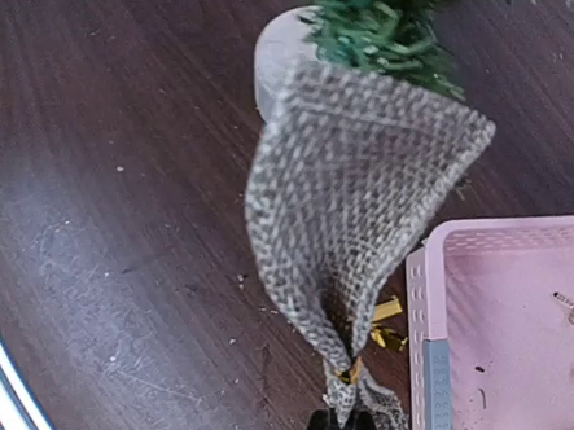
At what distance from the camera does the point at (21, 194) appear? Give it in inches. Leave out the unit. 12.0
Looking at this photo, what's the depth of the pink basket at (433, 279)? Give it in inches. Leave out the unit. 8.8
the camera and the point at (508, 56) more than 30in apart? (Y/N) N
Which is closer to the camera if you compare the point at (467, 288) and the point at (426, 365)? point at (426, 365)
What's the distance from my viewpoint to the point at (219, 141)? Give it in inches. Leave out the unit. 12.6
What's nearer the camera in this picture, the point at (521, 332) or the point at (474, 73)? point at (521, 332)
